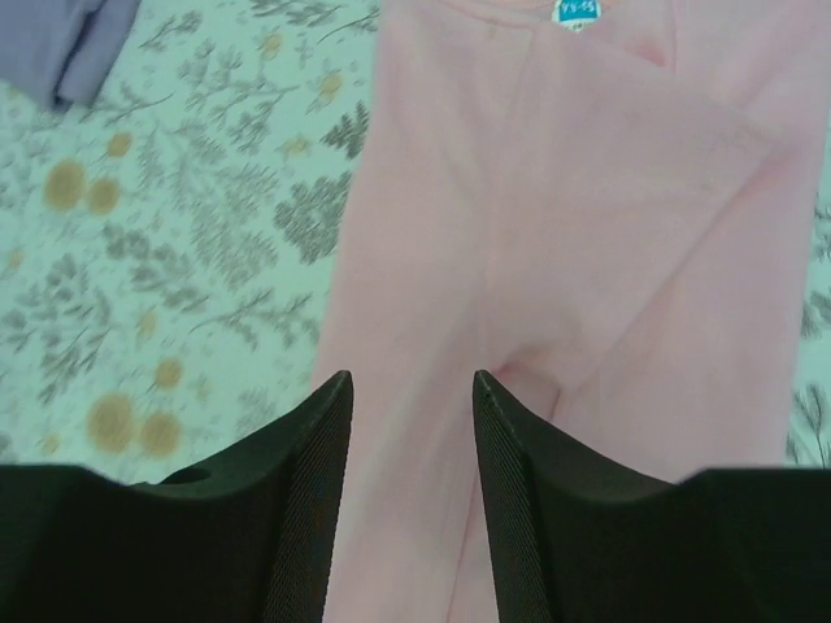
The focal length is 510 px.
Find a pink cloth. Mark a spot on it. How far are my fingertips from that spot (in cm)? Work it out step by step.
Where the fingertips would meet: at (411, 382), depth ≈ 14.9 cm
Pink cloth: at (581, 208), depth ≈ 26.1 cm
Forward = object depth − fingertip depth = 26.1 − 14.9 = 11.2 cm
Right of the fingertips ≈ 8.6 cm
Down from the fingertips ≈ -7.5 cm
Straight-line distance = √(forward² + right² + down²) = √(11.2² + 8.6² + (-7.5)²) = 16.0 cm
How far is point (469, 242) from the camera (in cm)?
27.6
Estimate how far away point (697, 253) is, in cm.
24.3
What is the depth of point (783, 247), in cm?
23.3
